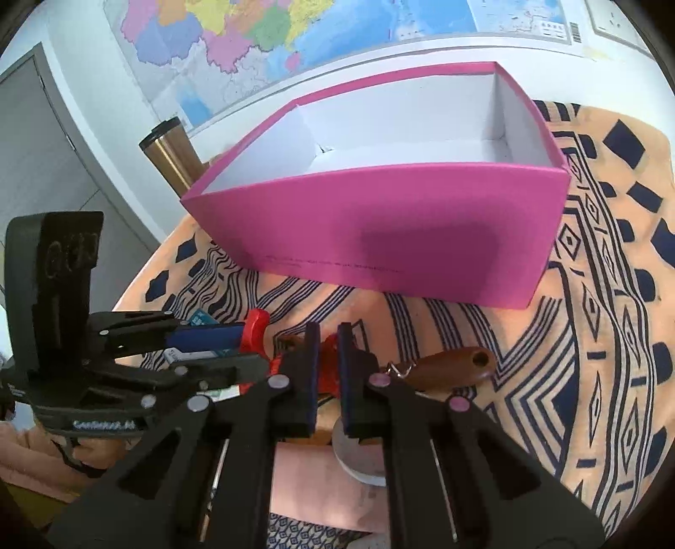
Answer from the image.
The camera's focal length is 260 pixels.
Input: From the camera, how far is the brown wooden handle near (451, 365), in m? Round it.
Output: 0.12 meters
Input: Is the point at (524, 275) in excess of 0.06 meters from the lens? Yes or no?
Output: yes
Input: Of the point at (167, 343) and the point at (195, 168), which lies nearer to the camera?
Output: the point at (167, 343)
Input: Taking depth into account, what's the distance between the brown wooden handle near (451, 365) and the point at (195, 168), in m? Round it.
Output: 0.44 meters
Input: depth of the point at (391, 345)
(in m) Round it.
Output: 0.16 meters
